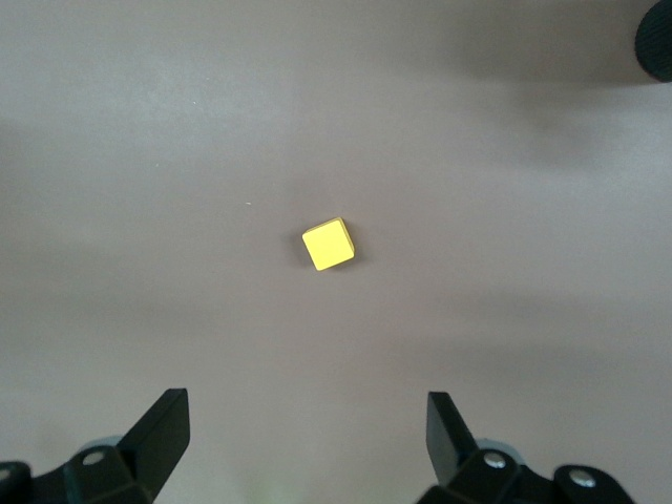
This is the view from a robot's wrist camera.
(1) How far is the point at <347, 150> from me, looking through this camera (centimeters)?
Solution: 51.9cm
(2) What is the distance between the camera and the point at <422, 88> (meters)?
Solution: 0.500m
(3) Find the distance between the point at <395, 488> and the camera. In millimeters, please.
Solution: 608mm
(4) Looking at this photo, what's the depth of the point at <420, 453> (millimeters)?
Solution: 594mm
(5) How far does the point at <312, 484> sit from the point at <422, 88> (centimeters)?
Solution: 58.6cm
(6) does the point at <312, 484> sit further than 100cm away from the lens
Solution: No
